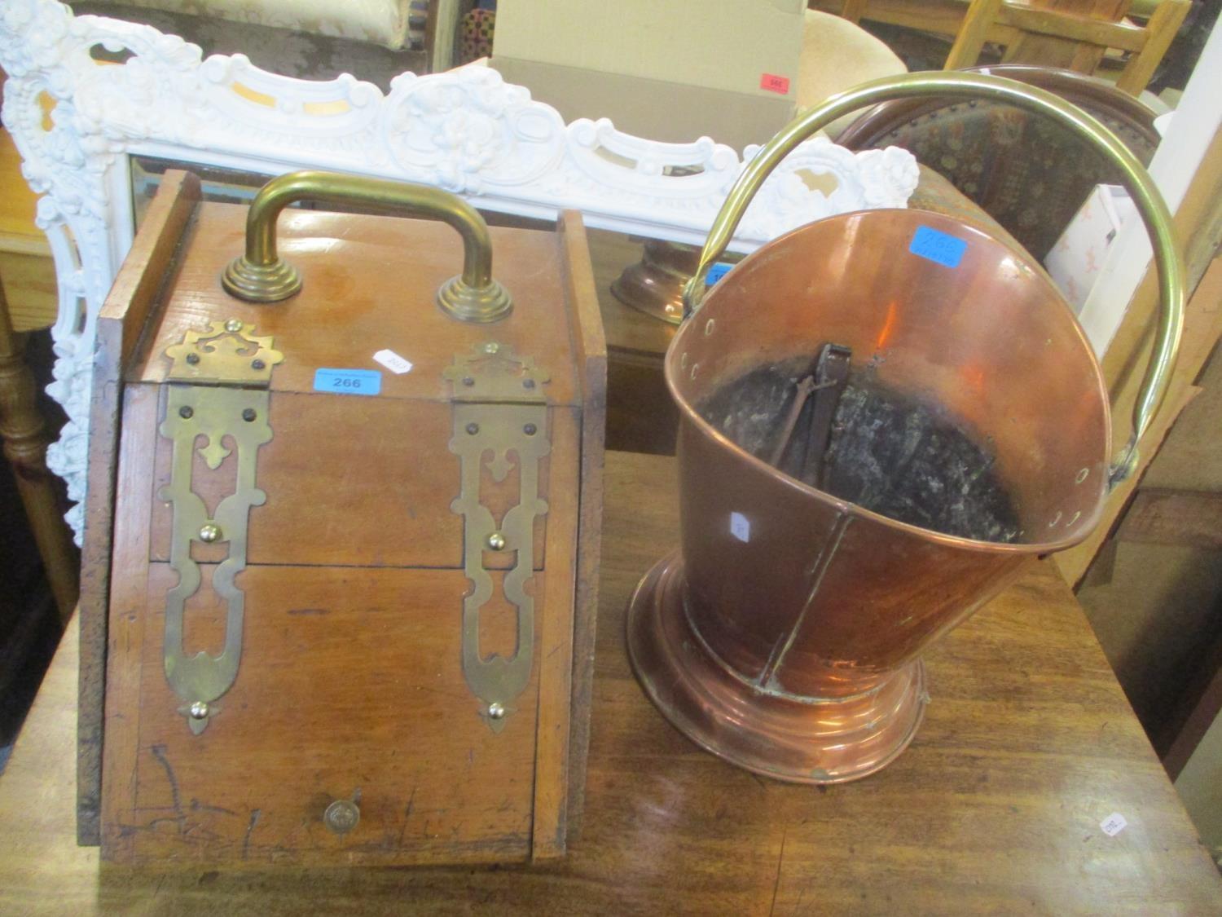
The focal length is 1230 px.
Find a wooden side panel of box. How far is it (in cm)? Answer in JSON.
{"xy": [102, 464], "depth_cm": 69.1}
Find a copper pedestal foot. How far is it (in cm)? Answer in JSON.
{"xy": [757, 709], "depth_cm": 83.4}
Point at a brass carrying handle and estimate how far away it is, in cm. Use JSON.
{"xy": [1009, 98], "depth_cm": 77.9}
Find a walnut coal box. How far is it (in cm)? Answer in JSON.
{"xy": [342, 535], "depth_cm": 71.8}
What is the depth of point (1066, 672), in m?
0.964
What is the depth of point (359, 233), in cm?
85.1
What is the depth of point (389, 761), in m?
0.721
